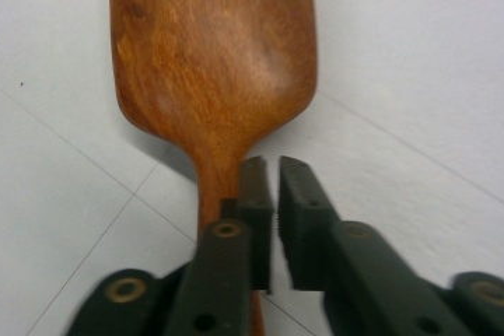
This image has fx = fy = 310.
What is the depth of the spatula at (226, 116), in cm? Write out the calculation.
Physical size ≈ 5.5 cm
Edge pixels: (126, 116), (294, 116)
Size in pixels = 294 - 126 = 168 px
Depth = focal length · physical size / size in pixels = 310 · 5.5 / 168 = 10.1 cm
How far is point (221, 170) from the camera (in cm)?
9.7
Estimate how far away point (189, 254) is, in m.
0.139
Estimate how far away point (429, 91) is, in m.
0.143
